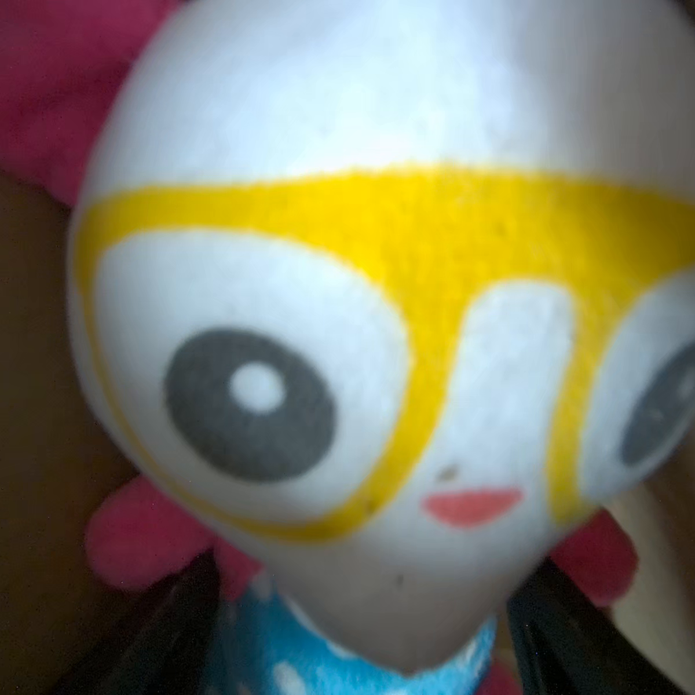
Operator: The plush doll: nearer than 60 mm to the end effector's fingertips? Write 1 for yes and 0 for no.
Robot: 0
